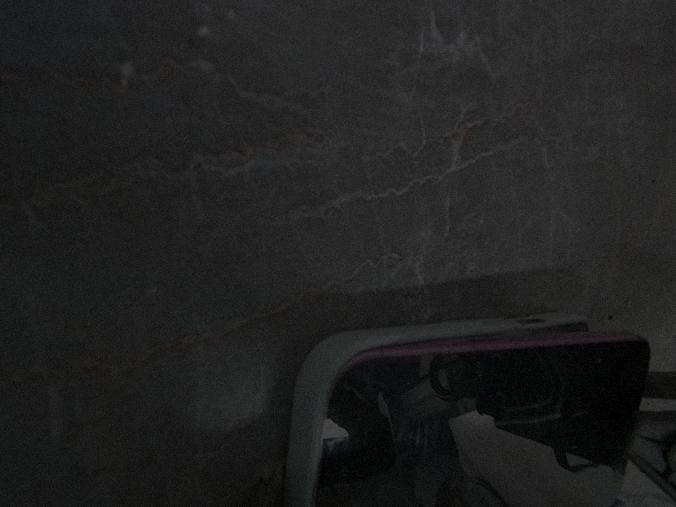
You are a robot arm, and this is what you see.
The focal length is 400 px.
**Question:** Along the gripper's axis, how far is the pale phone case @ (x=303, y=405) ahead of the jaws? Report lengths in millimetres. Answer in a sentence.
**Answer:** Looking down the gripper's axis, the fingertips are behind the pale phone case @ (x=303, y=405) by 9 mm.

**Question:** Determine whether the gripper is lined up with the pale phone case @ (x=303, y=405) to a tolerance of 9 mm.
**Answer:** No.

